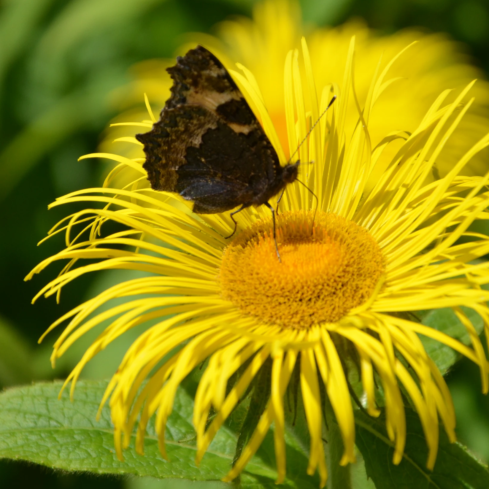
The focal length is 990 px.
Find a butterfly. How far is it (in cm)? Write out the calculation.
Position in the image: (213, 142)
Endpoints: (170, 67), (278, 259)
Apparent size = sqrt((278 - 170)**2 + (259 - 67)**2) = 220 px
Physical size ~ 3.6 cm
Distance = focal length * physical size / apparent size = 990 * 3.6 / 220 = 16.2 cm
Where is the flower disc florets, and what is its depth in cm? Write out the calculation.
Position in the image: (302, 270)
Endpoints: (220, 278), (383, 259)
Apparent size = sqrt((383 - 220)**2 + (278 - 259)**2) = 164 px
Physical size ~ 2.5 cm
Distance = focal length * physical size / apparent size = 990 * 2.5 / 164 = 15.1 cm
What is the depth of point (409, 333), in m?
0.13
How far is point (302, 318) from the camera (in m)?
0.14
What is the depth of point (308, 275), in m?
0.15
